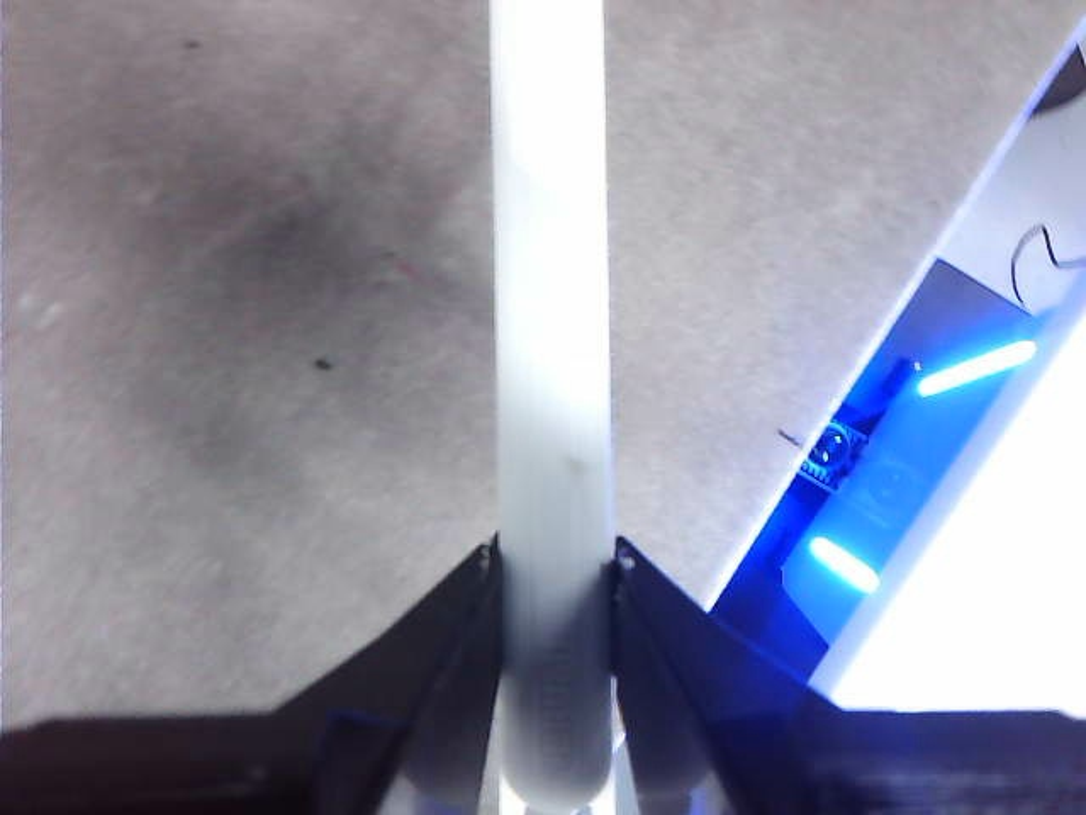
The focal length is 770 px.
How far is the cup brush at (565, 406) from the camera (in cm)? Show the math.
Actual size ≈ 1.7 cm
Opposite edges: (496, 407), (609, 406)
Size in pixels = sqrt((609 - 496)^2 + (407 - 406)^2) = 113 px
Distance from the camera = focal length * actual size / size in pixels = 770 * 1.7 / 113 = 11.6 cm
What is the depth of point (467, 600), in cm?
10.6
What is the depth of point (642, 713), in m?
0.103
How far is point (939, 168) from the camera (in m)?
0.257
